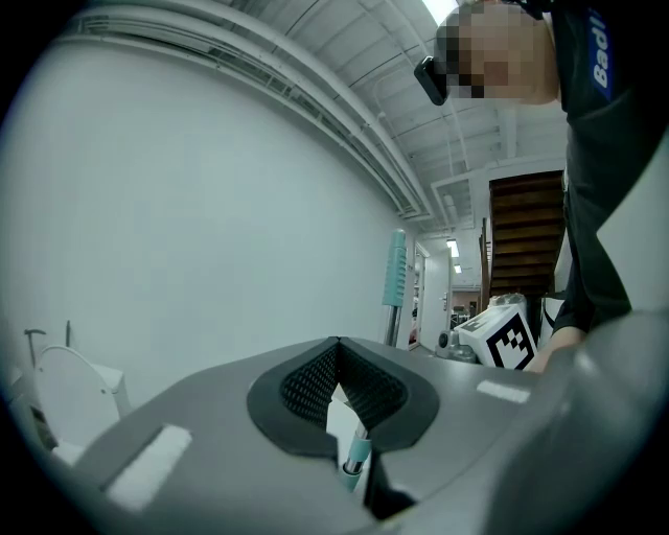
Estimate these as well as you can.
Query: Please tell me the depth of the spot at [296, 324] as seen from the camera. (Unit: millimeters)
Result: 1001 millimeters
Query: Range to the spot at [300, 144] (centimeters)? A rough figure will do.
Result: 111 centimeters
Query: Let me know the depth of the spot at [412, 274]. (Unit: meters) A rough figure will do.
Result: 2.66 meters
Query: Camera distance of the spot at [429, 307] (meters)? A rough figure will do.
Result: 2.97 meters
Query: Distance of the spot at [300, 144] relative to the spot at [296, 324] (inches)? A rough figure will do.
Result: 55 inches
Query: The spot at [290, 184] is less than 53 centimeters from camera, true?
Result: no
